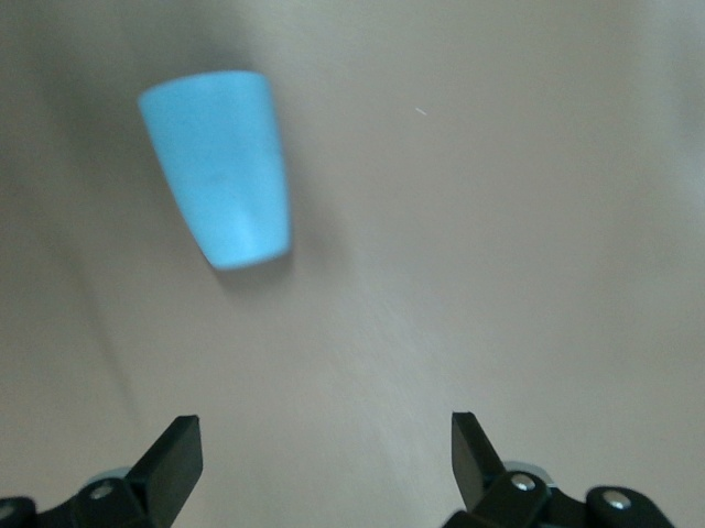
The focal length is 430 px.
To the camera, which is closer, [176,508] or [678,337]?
[176,508]

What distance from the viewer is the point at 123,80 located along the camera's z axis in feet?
0.933

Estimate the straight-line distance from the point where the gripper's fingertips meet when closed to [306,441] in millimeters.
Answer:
179

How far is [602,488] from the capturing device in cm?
10.1

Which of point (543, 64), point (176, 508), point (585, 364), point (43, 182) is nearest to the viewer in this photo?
point (176, 508)

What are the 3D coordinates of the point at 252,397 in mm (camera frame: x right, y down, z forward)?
(-76, 98, 316)

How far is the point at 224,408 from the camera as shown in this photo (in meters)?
0.315

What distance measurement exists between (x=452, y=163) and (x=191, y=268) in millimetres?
204

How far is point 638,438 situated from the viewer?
35.8 cm

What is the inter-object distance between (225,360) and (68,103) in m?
0.204

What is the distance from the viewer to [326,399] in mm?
323

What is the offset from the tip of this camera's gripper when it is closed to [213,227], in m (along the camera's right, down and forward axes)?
(-0.074, -0.083, 0.090)

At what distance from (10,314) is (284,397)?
19.8 centimetres

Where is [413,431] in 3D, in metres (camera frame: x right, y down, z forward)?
(0.046, 0.131, 0.334)

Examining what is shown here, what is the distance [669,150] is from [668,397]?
8.11 inches

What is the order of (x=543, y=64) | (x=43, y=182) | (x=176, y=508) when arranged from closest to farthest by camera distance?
1. (x=176, y=508)
2. (x=43, y=182)
3. (x=543, y=64)

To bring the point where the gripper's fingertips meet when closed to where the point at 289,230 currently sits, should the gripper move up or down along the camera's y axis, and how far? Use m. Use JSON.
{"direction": "up", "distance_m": 0.085}

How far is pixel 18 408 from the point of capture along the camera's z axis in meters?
0.297

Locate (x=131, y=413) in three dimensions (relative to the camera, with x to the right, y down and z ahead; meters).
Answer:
(-0.162, 0.107, 0.307)

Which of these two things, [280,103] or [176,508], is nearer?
[176,508]

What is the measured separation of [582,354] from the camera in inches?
13.58

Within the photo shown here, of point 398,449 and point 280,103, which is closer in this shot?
point 280,103

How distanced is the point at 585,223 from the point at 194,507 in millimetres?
369

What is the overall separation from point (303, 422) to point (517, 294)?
193 millimetres

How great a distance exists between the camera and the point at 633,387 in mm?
353

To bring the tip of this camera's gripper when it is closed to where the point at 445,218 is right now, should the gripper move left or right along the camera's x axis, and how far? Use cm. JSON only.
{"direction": "right", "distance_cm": 7.8}

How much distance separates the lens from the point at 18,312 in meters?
0.291
